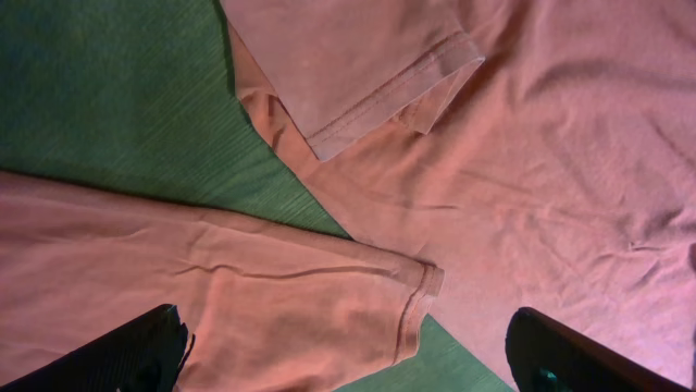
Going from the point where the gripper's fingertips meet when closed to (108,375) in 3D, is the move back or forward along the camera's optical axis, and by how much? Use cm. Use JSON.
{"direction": "back", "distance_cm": 2.9}

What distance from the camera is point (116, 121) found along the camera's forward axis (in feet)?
0.71

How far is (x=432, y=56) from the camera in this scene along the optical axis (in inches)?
7.79

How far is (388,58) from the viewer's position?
0.20m

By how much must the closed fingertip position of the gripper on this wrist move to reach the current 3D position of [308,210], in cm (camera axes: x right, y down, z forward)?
(-2.4, -2.4, 13.8)

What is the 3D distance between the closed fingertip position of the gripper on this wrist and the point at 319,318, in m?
0.17

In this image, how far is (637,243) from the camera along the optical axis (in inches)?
9.43

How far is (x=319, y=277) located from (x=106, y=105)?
0.568 feet

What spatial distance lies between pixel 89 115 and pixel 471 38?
0.23 meters

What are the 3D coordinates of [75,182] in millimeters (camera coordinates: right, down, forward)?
(-175, -8, 227)

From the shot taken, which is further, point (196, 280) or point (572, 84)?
point (196, 280)

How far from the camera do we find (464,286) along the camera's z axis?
24.7cm

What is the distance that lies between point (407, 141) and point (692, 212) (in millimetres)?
199

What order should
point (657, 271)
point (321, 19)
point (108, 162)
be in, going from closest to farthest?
point (321, 19) → point (108, 162) → point (657, 271)

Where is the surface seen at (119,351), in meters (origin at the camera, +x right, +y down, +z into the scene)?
(-0.045, 0.031, 0.069)

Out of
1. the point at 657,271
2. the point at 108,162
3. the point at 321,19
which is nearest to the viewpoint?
the point at 321,19

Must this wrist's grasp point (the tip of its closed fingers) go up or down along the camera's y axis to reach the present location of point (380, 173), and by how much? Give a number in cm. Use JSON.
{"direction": "up", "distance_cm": 4.8}

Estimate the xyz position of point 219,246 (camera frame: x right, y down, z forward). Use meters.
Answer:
(-0.085, 0.035, 0.237)

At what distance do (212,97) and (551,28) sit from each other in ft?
0.67

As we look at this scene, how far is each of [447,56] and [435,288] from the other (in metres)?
0.15

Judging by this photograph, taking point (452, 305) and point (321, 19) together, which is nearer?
point (321, 19)

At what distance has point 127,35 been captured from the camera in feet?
0.67

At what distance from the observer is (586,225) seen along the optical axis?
23.6 cm

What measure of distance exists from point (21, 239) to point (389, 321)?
258mm

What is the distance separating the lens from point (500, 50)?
206mm

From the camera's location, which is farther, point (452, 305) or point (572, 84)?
point (452, 305)

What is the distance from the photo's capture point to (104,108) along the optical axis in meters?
0.21
